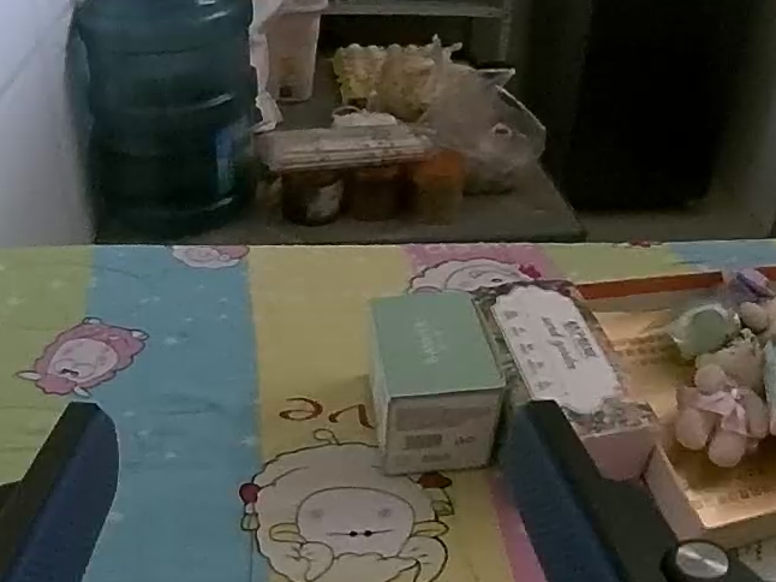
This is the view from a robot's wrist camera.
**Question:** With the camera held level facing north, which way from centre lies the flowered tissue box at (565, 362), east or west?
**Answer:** east

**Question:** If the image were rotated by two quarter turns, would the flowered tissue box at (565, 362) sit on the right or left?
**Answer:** left

